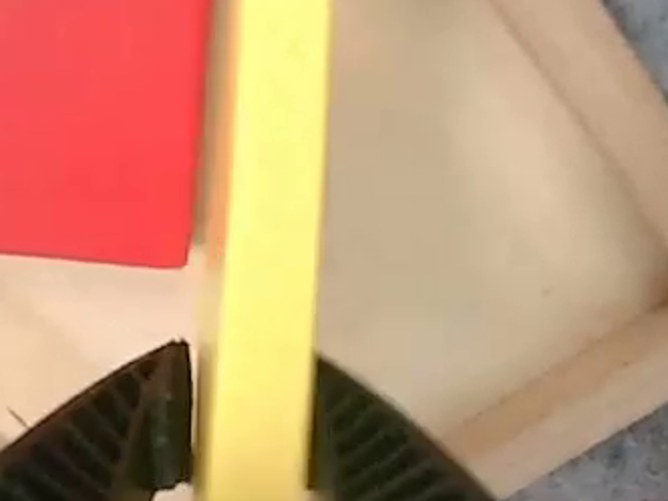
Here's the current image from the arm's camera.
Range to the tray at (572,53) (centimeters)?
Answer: 11.6cm
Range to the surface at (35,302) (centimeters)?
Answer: 13.1cm
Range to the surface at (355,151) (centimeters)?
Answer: 12.6cm
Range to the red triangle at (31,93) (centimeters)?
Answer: 11.2cm
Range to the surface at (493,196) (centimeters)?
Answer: 13.0cm
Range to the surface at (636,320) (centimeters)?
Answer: 14.1cm
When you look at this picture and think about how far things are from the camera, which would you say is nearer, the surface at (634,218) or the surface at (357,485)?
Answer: the surface at (357,485)
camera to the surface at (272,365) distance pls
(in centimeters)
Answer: 9.2cm
